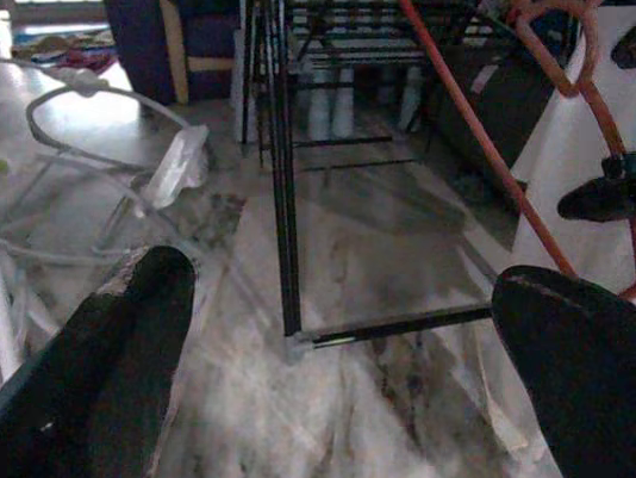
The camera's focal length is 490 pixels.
What's the depth to the spot at [387, 475]?
A. 50.2 cm
B. 79.4 cm
B

Which of the spot at [136, 279] and the spot at [255, 452] is at the greater distance from the camera?
A. the spot at [136, 279]
B. the spot at [255, 452]
B

So is the spot at [530, 345] further from the camera than 6 cm, would you say?
A. No
B. Yes
B

is the spot at [631, 428] nearer to camera compared to the spot at [170, 330]
A. No
B. Yes
B

What's the straight distance from the spot at [530, 345] over to the spot at [387, 475]?
A. 49.3 cm
B. 80.4 cm
B

If you stretched a string from the spot at [100, 339] straight to the spot at [136, 279], how long would it be?
1.7 cm

